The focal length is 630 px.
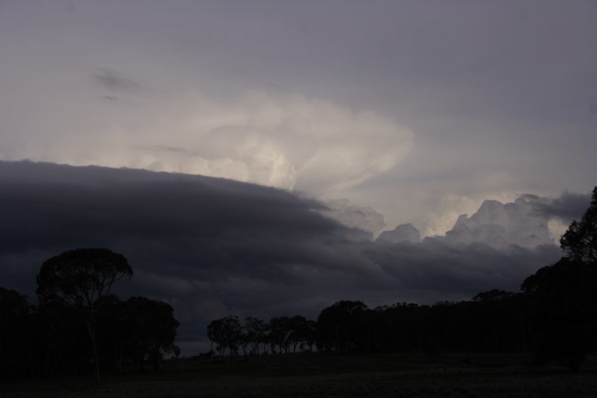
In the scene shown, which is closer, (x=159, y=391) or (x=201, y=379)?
(x=159, y=391)

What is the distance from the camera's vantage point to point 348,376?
64125 millimetres

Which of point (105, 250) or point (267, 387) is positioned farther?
point (105, 250)

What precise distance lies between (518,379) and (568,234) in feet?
41.8

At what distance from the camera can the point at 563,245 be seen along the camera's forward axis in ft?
156

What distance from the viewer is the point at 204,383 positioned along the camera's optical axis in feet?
199

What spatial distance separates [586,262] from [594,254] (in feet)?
4.62

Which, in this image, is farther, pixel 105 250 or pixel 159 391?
pixel 105 250

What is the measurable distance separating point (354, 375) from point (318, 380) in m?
9.71

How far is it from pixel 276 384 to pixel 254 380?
1144cm

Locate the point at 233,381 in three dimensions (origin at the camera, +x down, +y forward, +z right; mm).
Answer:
(18419, 63938, -6609)

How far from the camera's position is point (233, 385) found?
5469 centimetres

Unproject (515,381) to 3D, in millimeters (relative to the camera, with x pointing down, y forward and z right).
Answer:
(13986, 48375, 16626)

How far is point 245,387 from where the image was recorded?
5088cm

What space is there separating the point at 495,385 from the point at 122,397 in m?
26.5

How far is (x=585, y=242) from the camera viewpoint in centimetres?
4644

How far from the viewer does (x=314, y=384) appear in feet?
167

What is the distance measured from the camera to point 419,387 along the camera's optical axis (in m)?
45.5

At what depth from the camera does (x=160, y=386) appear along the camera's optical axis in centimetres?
5678

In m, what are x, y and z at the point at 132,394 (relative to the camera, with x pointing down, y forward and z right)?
(14.69, 47.53, -12.45)

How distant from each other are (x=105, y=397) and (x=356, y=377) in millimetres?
26683
